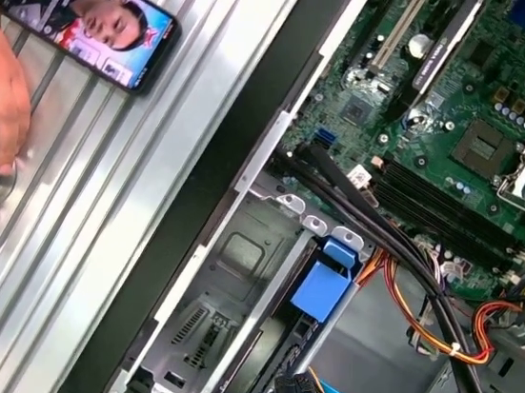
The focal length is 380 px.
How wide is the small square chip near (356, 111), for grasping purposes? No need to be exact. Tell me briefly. Something like 21 mm.
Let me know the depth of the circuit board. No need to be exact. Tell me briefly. About 314 mm from the camera.
